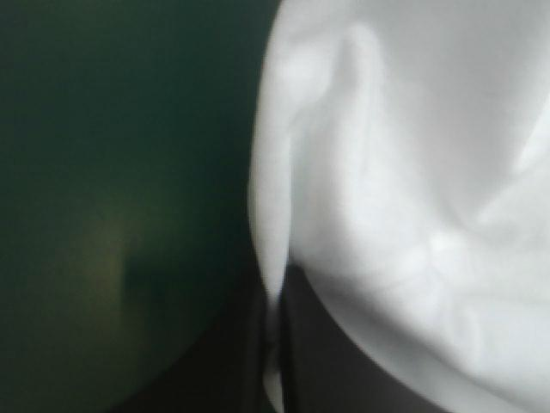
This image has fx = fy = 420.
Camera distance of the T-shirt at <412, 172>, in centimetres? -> 12.8 centimetres
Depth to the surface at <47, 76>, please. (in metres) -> 0.124 metres
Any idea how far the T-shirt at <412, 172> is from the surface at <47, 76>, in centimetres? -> 11.1 centimetres
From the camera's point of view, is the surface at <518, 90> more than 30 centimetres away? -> no
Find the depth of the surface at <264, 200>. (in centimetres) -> 12.1 centimetres
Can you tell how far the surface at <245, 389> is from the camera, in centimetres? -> 6.4 centimetres
